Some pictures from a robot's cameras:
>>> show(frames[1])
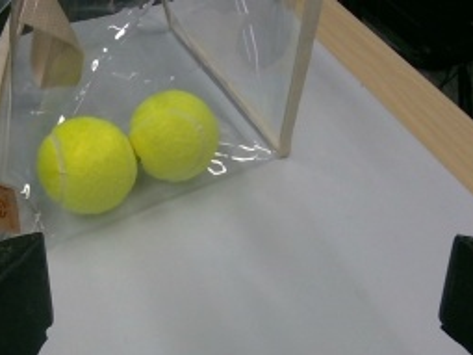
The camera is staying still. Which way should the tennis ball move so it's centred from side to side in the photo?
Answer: right
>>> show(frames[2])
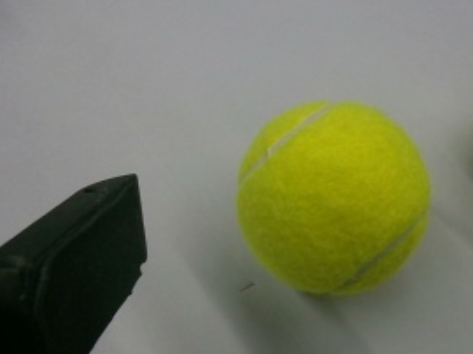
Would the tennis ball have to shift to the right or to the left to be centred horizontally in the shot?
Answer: left
